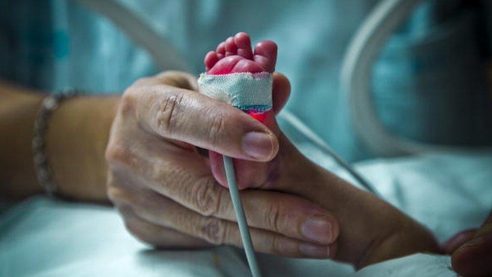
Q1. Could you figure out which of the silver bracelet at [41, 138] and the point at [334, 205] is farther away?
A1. silver bracelet at [41, 138]

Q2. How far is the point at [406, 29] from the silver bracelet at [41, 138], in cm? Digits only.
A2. 22.4

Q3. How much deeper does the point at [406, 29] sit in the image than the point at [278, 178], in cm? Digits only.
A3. 18.5

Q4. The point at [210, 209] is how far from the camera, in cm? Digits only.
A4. 27.8

